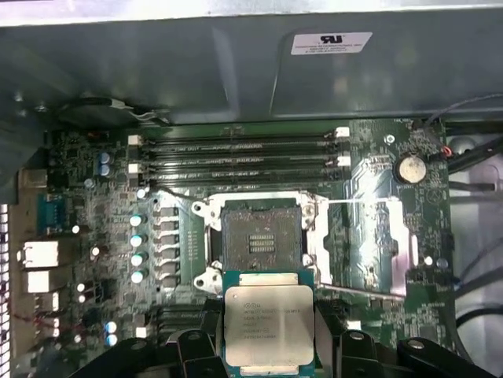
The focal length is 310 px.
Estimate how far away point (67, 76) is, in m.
0.142
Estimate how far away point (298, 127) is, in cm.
23.5
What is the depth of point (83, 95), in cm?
17.6
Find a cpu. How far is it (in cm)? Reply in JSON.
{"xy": [269, 322], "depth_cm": 15.1}
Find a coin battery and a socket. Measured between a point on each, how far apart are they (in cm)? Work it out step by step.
Coin battery: at (410, 167), depth ≈ 23.0 cm
Socket: at (260, 239), depth ≈ 23.2 cm
Difference across the image ≈ 12.4 cm
Depth difference = 23.2 − 23.0 = 0.2 cm
Distance = √(difference across the image² + depth difference²) = √(12.4² + 0.2²) = 12.4 cm
